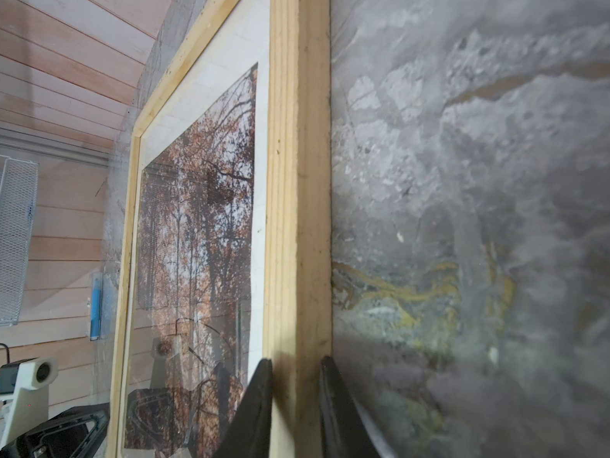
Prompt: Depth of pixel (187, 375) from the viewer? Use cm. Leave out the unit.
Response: 17.8

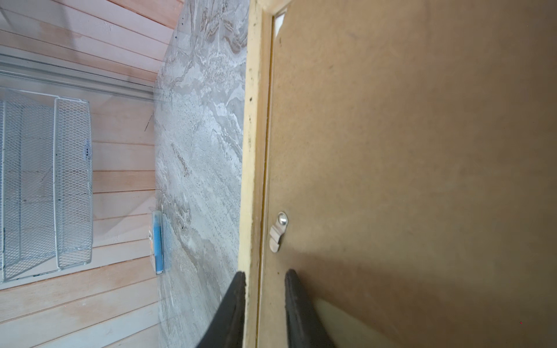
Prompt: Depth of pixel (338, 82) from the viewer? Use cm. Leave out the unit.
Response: 7.5

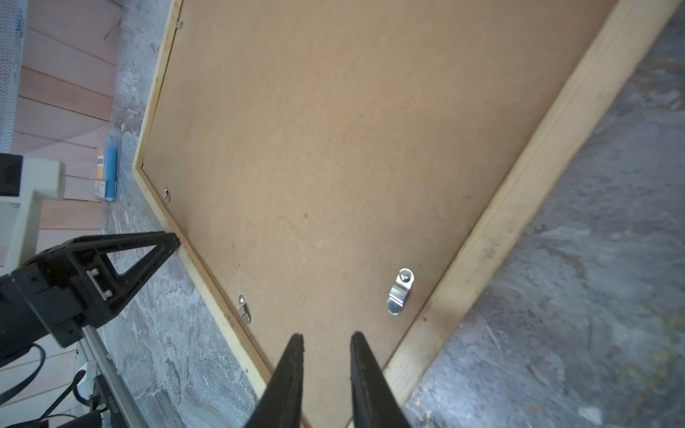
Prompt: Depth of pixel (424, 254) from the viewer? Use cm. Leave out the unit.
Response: 12.0

